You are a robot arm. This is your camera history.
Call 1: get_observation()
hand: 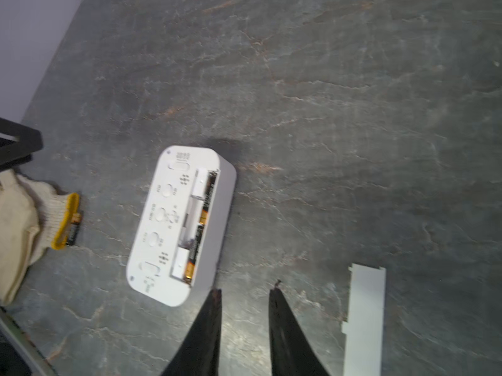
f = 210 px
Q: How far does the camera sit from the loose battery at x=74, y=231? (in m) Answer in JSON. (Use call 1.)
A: {"estimate_m": 0.300}
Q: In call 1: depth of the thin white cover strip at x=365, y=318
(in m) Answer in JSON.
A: {"estimate_m": 0.174}
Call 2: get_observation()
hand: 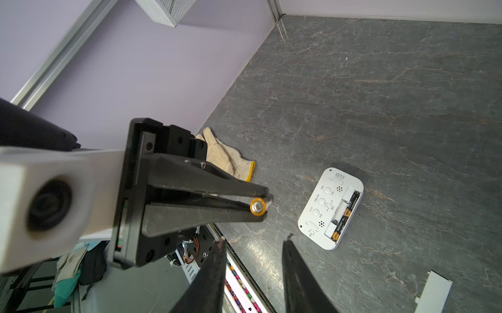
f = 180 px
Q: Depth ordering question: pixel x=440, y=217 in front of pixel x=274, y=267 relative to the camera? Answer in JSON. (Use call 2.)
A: {"estimate": true}
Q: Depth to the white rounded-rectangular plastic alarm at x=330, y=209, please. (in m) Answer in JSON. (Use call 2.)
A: {"estimate_m": 0.330}
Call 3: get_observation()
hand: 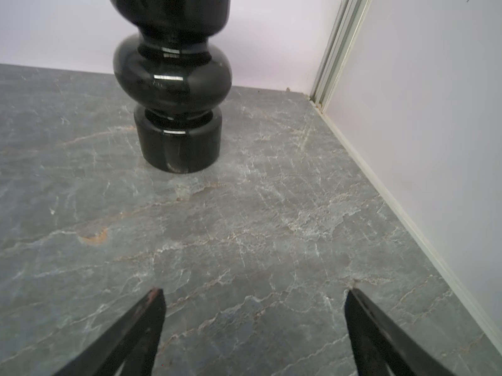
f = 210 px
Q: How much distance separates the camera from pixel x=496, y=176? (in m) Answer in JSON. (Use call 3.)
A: {"estimate_m": 0.210}
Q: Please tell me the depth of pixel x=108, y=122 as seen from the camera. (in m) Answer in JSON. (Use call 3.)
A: {"estimate_m": 0.273}
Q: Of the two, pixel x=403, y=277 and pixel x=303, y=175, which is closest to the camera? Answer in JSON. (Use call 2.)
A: {"estimate": "pixel x=403, y=277"}
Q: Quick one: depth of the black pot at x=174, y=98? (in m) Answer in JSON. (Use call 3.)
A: {"estimate_m": 0.175}
